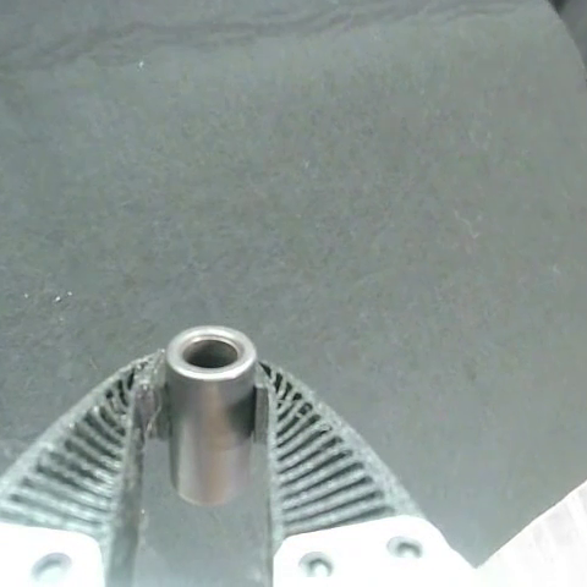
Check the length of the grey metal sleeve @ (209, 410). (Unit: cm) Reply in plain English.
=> 4.3 cm.
